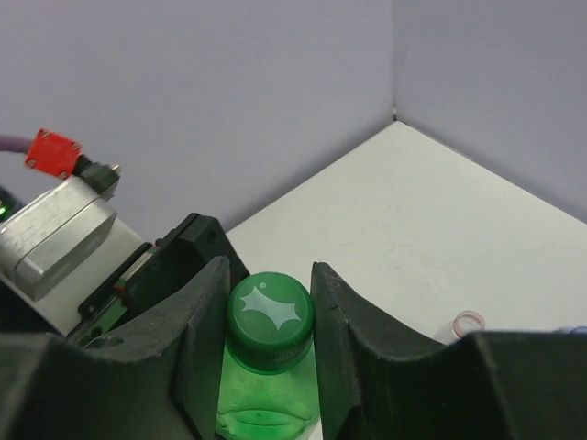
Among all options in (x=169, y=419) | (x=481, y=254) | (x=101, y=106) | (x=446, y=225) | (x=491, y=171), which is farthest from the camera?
(x=491, y=171)

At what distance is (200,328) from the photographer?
9.1cm

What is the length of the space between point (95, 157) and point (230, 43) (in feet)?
0.879

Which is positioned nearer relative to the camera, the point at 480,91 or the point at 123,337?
the point at 123,337

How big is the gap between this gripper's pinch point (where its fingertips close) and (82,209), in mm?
81

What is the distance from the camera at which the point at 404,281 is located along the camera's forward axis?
67.0 cm

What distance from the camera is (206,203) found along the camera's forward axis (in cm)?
75.8

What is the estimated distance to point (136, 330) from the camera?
81 millimetres

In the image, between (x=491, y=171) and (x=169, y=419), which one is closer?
(x=169, y=419)

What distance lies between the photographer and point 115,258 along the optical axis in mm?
193

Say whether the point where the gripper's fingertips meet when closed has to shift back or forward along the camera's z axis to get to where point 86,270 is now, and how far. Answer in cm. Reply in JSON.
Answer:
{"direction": "forward", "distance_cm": 3.1}

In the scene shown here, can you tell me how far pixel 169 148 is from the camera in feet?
2.122

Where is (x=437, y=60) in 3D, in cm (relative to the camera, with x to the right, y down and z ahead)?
(26.5, -29.3, 74.0)

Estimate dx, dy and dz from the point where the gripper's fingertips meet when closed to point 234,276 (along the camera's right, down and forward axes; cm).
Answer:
(-2.4, 1.4, 7.4)

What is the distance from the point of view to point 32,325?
0.234 m

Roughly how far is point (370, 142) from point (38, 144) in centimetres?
80.1

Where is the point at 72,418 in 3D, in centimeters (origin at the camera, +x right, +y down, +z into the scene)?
(-2.3, 2.1, 4.1)

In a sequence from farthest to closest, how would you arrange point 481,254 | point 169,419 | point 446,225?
1. point 446,225
2. point 481,254
3. point 169,419

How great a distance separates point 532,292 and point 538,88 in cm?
31.1

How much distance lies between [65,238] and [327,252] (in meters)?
0.606

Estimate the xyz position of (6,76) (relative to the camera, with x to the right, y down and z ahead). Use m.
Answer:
(-0.349, -0.175, 0.464)

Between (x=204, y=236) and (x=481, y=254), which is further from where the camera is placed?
(x=481, y=254)

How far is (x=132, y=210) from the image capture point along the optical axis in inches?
26.39

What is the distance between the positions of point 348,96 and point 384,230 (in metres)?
0.284

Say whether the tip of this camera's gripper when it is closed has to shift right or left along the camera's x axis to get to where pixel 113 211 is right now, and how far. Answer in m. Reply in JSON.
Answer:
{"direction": "left", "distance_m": 0.068}

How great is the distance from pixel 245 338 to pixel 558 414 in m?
0.108

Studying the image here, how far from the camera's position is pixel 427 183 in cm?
79.5
